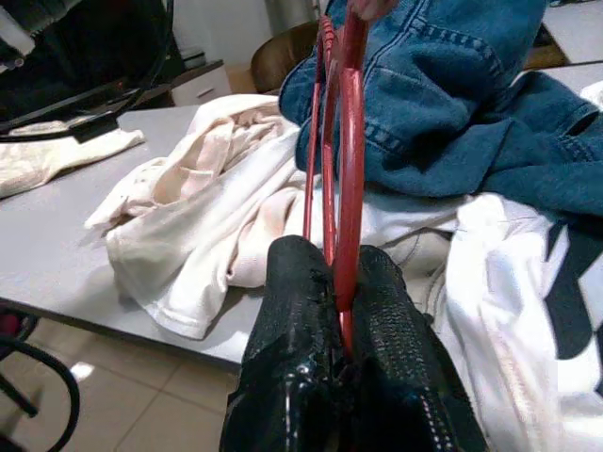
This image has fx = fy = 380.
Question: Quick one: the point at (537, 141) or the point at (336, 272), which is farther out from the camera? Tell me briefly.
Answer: the point at (537, 141)

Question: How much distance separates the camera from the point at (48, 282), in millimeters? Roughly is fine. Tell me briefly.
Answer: Roughly 382 mm from the viewpoint.

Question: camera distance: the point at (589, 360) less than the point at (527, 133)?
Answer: yes

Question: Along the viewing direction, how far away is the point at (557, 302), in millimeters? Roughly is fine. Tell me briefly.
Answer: 170 mm from the camera.

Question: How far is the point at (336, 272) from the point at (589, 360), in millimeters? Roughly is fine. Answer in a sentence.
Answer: It comes to 145 mm.

